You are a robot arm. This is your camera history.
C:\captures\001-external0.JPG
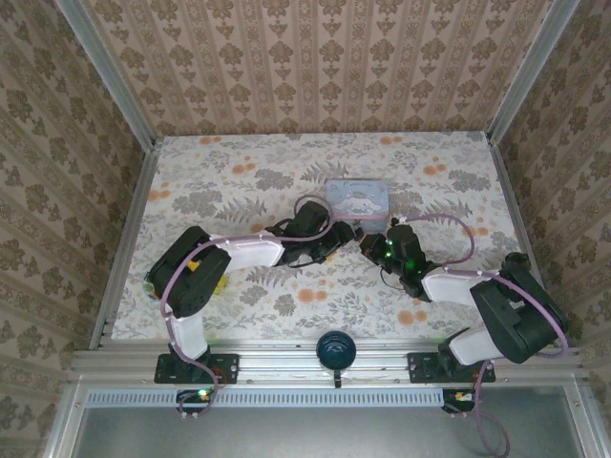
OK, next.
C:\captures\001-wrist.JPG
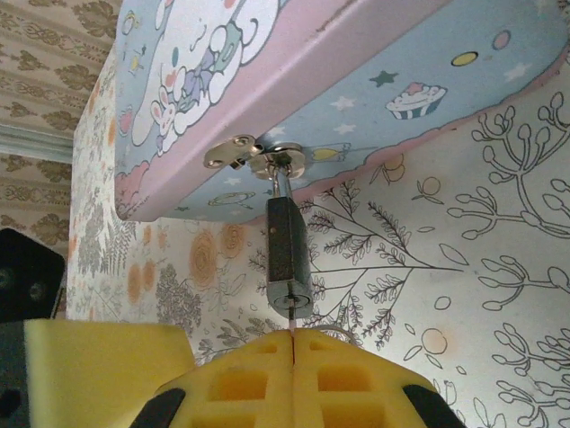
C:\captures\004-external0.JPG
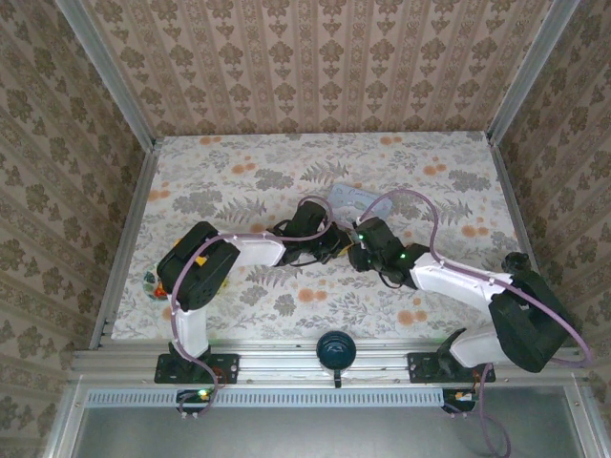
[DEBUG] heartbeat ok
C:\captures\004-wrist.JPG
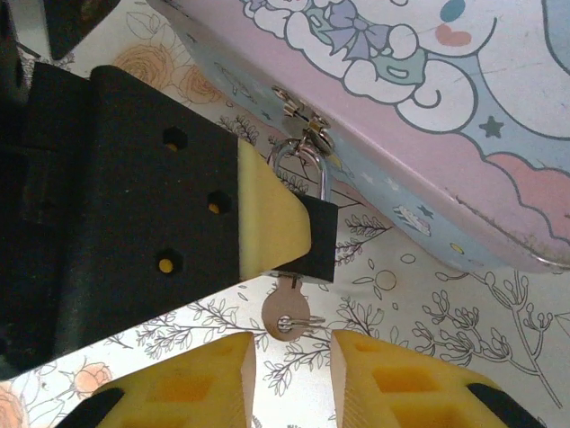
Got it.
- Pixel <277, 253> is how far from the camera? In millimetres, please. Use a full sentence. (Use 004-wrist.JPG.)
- The scene depth at pixel <277, 253> is 90 mm.
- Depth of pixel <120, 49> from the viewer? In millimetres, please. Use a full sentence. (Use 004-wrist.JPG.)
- Pixel <120, 49> is at a depth of 205 mm.
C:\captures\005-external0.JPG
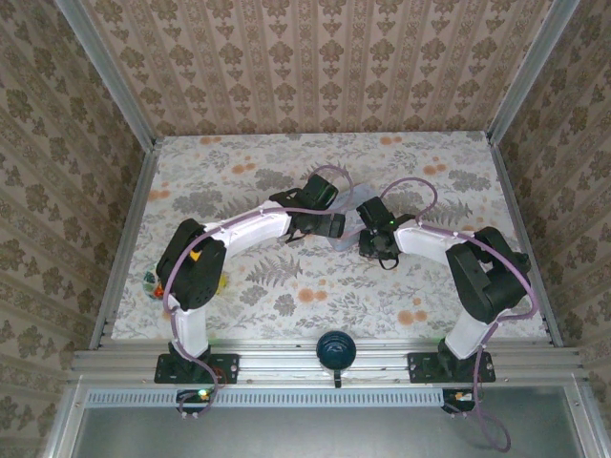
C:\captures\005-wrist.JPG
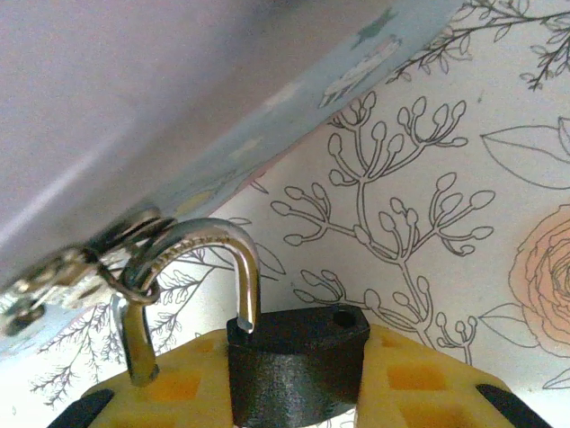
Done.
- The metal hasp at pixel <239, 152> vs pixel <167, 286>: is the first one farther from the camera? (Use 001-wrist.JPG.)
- No
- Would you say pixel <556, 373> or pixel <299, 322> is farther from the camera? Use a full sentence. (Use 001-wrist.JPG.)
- Ranking pixel <556, 373> and pixel <299, 322> by depth, the farther comes out as pixel <299, 322>.
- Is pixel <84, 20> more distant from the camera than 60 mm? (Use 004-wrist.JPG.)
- Yes
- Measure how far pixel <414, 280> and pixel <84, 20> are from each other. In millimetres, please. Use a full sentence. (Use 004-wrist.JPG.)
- The distance separating pixel <414, 280> and pixel <84, 20> is roughly 154 mm.
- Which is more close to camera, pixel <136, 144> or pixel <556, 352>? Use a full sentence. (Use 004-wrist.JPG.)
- Of the two, pixel <136, 144> and pixel <556, 352>, the one nearest the camera is pixel <136, 144>.
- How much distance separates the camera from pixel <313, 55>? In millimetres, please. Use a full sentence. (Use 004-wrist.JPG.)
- From where the picture was taken, pixel <313, 55> is about 103 mm away.
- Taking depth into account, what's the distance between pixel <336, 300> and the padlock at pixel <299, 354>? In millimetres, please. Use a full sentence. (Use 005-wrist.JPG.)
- From pixel <336, 300> to the padlock at pixel <299, 354> it is 25 mm.
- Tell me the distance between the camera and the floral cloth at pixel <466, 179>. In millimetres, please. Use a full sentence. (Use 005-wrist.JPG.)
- Relative to the camera, the floral cloth at pixel <466, 179> sits at a depth of 86 mm.
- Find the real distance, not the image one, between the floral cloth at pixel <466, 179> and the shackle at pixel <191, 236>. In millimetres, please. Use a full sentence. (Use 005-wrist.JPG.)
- The vector from the floral cloth at pixel <466, 179> to the shackle at pixel <191, 236> has a length of 67 mm.
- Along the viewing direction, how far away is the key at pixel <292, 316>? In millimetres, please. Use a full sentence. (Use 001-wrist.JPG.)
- The distance from the camera to the key at pixel <292, 316> is 101 mm.
